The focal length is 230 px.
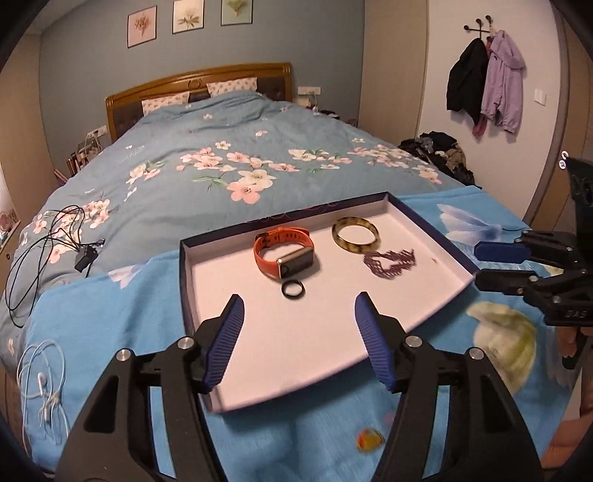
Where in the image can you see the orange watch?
(284,250)

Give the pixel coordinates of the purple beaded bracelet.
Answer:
[389, 260]

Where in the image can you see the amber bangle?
(356, 235)

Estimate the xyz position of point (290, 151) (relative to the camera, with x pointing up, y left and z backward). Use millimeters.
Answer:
(329, 35, -819)

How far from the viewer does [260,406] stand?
13.6 cm

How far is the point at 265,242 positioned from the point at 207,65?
84.18 inches

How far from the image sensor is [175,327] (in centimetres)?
18.1

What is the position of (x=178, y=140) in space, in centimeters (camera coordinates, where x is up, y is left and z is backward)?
(40.6, 49.8, -78.5)

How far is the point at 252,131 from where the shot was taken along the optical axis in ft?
3.431

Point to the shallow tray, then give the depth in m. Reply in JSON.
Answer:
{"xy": [193, 282], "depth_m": 0.225}

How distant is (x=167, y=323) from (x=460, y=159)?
184.2 centimetres

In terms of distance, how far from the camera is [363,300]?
0.108m

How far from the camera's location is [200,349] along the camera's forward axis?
0.072 m

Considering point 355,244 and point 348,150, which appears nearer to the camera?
point 355,244

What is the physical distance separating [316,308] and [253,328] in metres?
0.062

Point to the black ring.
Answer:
[294,289]

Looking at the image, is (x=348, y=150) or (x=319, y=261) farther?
(x=348, y=150)

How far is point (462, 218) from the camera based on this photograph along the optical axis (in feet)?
1.108

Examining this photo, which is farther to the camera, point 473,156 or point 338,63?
point 338,63

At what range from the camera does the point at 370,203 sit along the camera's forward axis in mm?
321

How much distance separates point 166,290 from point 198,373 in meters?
0.185

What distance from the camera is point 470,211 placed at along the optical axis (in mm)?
357
